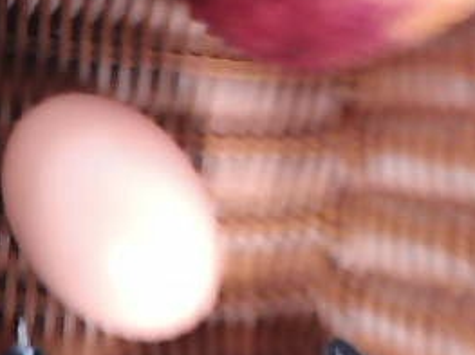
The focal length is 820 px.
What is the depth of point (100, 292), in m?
0.177
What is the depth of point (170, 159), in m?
0.183
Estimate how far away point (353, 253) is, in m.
0.221
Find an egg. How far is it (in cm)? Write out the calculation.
Position in the image: (112, 218)
Opposite edges: (42, 104), (183, 332)
Size in pixels = √((183 - 42)² + (332 - 104)²) = 268 px
True size ≈ 6.0 cm
Depth = focal length × true size / size in pixels = 820 × 6.0 / 268 = 18.4 cm
